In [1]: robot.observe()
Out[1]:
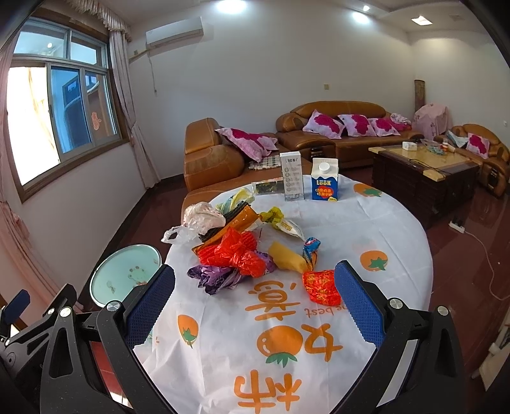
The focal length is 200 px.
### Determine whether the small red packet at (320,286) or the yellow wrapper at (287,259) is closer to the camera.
the small red packet

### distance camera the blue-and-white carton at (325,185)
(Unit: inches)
19.3 in

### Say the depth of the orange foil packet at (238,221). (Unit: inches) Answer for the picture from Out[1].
15.0 in

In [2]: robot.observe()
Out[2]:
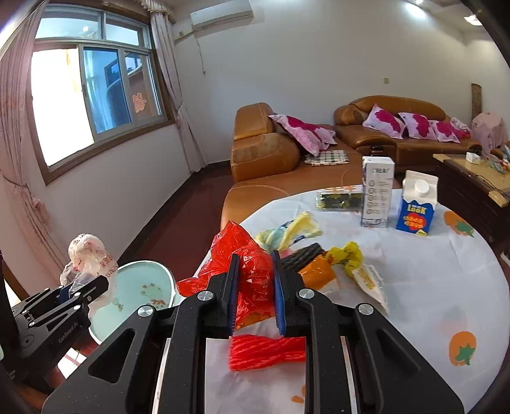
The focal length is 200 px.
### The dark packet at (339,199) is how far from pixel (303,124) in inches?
49.3 in

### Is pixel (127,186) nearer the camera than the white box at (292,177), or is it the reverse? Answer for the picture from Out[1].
the white box at (292,177)

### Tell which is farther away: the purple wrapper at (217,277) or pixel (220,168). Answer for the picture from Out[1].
pixel (220,168)

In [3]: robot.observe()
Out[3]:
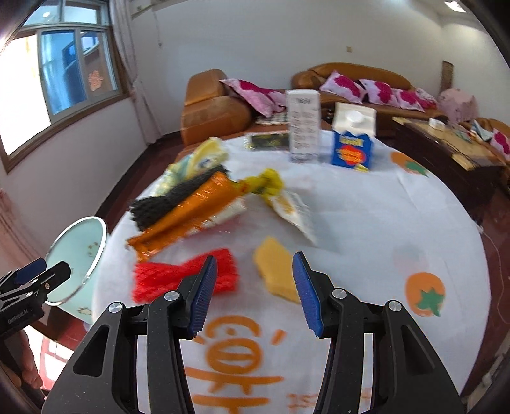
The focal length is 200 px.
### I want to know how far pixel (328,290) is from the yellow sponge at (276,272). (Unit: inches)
3.1 in

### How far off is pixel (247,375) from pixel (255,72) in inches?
107.3 in

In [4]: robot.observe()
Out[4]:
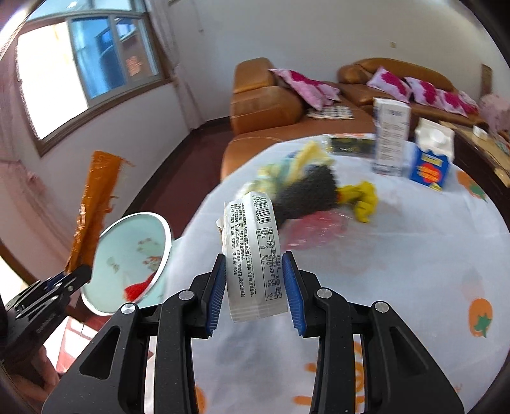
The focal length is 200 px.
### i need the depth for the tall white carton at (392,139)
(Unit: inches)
9.6 in

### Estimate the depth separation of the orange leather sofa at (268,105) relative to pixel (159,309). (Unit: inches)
38.9 in

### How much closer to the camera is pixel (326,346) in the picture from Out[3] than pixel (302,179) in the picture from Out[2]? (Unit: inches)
37.3 in

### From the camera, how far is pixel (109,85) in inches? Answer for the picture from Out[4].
42.8 in

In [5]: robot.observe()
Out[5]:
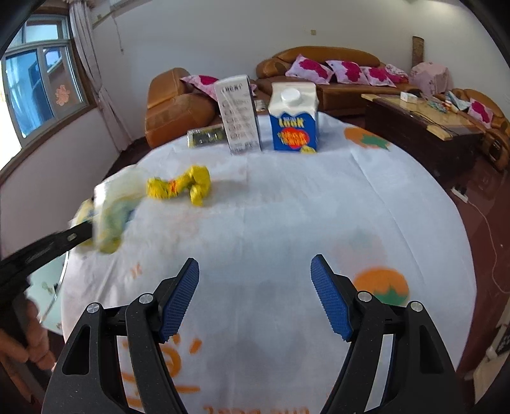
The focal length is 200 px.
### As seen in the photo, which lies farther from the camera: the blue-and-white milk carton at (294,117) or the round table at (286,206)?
the blue-and-white milk carton

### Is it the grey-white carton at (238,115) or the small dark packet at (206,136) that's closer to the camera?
the grey-white carton

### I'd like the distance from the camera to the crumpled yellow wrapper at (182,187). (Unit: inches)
9.9 in

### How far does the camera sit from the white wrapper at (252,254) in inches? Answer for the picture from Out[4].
4.6 in

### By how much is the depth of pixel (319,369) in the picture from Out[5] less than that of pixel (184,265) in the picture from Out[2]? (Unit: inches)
45.8 in

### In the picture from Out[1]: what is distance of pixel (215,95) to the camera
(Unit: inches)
93.0 in

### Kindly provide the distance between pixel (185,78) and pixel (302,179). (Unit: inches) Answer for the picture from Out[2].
89.5 in

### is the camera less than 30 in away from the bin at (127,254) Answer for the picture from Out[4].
yes

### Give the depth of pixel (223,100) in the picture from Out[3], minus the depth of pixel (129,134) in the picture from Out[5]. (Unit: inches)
-39.1 in

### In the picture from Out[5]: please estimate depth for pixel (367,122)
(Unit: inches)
49.9 in

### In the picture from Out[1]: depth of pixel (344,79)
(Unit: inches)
96.2 in

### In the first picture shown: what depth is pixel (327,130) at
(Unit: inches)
83.7 in

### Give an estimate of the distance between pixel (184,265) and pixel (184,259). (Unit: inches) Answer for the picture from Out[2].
2.5 in

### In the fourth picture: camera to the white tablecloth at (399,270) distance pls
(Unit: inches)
6.6 in

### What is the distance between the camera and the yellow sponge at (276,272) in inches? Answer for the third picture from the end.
6.2 in

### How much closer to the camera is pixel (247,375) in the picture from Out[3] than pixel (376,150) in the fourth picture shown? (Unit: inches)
6.5 in

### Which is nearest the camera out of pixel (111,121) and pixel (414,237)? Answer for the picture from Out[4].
pixel (414,237)

